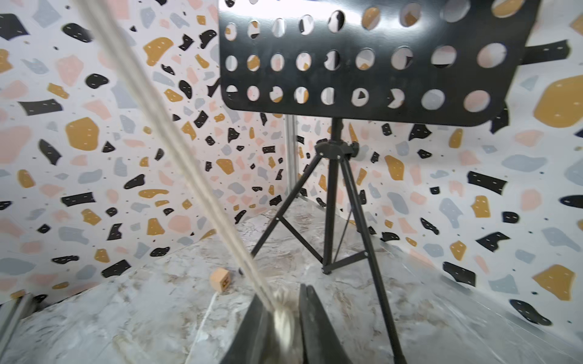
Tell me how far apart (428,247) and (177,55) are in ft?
2.395

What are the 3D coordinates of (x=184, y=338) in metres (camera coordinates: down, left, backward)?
(0.249, 0.174, -0.345)

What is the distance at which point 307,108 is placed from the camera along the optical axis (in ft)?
1.023

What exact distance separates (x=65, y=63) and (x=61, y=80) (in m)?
0.031

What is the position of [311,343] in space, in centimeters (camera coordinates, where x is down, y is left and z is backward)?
(4.8, -0.8, -6.4)

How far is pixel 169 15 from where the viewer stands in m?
0.474

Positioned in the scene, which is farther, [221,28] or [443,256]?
[443,256]

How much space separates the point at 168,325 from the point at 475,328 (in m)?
0.521

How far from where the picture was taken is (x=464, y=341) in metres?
0.318

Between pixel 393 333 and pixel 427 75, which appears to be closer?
pixel 427 75

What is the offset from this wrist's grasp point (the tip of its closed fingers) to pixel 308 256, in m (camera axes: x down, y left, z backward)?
(0.119, -0.050, -0.396)

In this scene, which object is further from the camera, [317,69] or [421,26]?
[317,69]

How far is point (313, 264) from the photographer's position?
18.48 inches

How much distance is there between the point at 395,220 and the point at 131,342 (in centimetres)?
58.4

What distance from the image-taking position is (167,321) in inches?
14.74

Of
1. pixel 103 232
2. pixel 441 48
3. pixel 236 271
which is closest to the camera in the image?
pixel 441 48

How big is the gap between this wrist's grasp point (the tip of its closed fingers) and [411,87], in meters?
0.272

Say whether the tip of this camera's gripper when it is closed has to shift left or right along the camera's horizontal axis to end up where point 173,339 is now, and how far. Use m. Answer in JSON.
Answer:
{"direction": "left", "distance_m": 0.193}

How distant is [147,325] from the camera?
369 mm

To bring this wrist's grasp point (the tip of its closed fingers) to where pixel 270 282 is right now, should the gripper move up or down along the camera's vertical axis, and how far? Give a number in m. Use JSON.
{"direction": "down", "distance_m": 0.151}

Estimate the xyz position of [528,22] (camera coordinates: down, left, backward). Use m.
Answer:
(-0.145, -0.238, -0.201)

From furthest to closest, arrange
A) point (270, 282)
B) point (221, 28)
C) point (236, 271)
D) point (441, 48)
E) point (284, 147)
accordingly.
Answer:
point (284, 147) → point (236, 271) → point (270, 282) → point (221, 28) → point (441, 48)

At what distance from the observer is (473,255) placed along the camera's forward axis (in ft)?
1.305

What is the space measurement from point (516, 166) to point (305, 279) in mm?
408

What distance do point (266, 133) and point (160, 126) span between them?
0.651 meters

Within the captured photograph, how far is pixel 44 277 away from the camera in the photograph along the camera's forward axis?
455 mm

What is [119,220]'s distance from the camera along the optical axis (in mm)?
512
